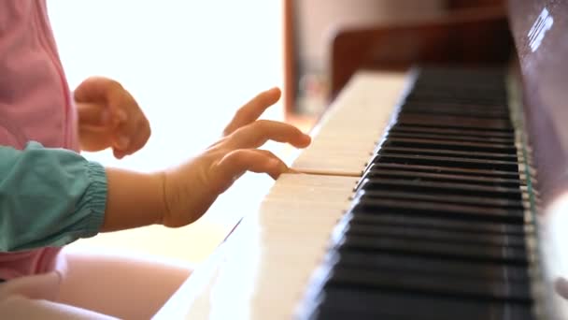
Operator: Looking at the picture, what's the actual width of the black piano key at (429, 283)?
Robot: 0.8 centimetres
Operator: Length of the black piano key at (429, 283)?
Robot: 9.0 centimetres
